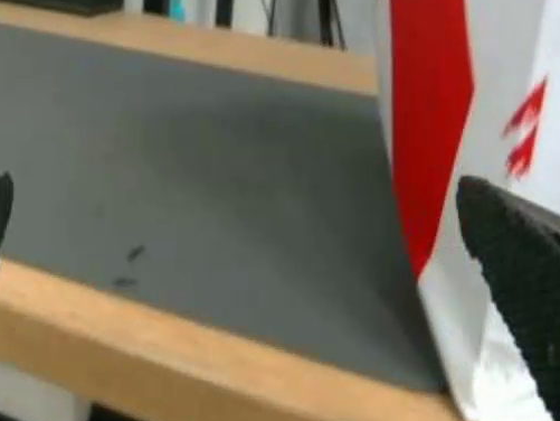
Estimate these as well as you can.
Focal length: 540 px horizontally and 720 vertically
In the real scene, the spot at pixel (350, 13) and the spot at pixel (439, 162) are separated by 2858 mm, point to point.
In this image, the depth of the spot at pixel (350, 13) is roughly 2942 mm.
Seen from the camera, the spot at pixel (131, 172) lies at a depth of 325 mm.
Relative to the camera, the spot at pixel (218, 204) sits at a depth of 309 mm.
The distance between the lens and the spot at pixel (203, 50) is 653 mm.
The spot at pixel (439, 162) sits 206 mm from the camera.
